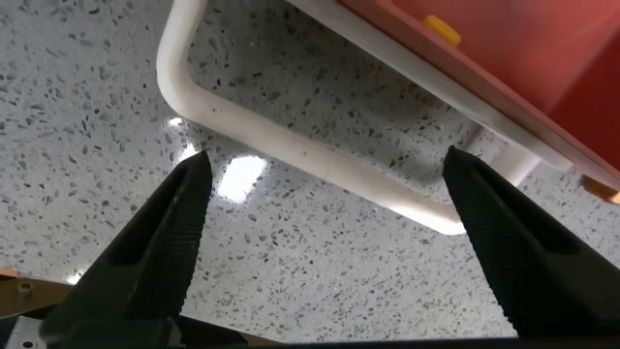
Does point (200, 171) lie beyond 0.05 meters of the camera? yes
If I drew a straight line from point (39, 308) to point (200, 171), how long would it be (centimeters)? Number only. 22.3
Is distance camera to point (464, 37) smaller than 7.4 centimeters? no
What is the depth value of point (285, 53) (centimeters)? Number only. 13.1
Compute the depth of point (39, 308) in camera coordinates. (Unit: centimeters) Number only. 22.8
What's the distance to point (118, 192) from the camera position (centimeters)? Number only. 14.5
